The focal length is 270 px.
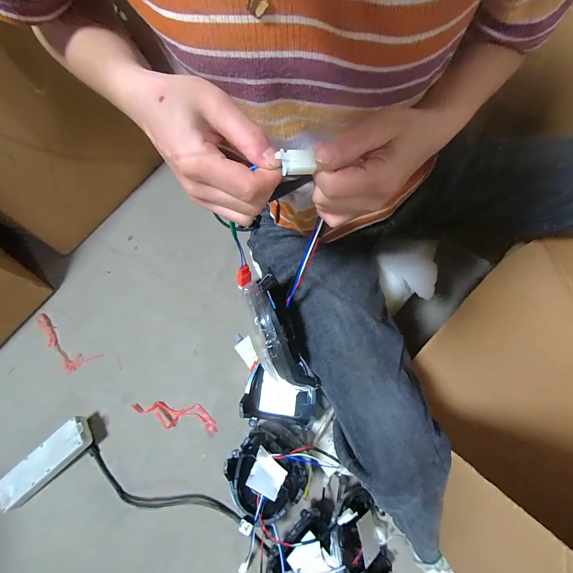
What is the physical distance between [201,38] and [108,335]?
0.89 metres

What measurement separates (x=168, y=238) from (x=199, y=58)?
0.85 m

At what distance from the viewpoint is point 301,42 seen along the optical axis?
16.5 cm

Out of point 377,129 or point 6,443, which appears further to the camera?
point 6,443

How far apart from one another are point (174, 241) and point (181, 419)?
56.7 centimetres

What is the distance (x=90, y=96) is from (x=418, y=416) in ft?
4.15

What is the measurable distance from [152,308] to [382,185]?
2.818 ft

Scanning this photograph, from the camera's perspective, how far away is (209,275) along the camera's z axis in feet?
2.86

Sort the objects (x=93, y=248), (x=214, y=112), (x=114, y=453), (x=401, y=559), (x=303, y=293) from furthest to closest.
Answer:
(x=93, y=248) → (x=114, y=453) → (x=401, y=559) → (x=303, y=293) → (x=214, y=112)

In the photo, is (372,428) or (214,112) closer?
(214,112)

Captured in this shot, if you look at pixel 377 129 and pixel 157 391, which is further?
pixel 157 391

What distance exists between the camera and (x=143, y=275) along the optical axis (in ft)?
2.97

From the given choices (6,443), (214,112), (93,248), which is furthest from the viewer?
(93,248)

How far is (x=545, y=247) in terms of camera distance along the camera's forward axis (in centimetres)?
47.3

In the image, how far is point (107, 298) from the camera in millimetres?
876

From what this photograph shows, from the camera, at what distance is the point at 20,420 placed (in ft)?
2.47

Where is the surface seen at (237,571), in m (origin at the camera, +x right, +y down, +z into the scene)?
(-0.097, 0.569, 0.536)

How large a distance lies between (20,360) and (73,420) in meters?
0.36

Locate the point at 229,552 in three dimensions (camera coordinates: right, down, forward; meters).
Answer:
(-0.120, 0.557, 0.561)

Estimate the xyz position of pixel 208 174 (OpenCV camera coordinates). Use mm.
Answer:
(-44, -63, 152)

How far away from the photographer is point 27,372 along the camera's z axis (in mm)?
807

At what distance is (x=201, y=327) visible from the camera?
806mm

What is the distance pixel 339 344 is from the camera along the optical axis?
0.31 meters
